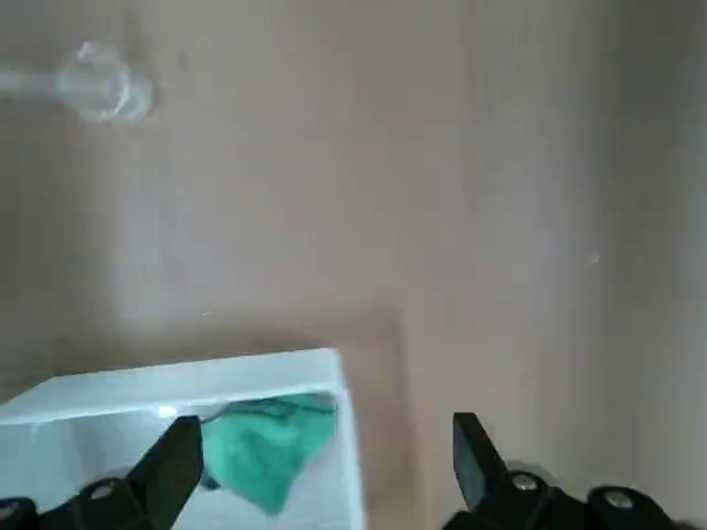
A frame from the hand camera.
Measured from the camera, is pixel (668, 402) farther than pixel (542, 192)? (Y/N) Y.
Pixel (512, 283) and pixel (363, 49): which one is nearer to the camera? Pixel (363, 49) sits closer.
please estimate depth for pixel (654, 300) Estimated at 44 centimeters.
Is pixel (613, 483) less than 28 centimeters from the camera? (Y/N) N.
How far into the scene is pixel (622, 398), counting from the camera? Somewhere near 47 centimeters.
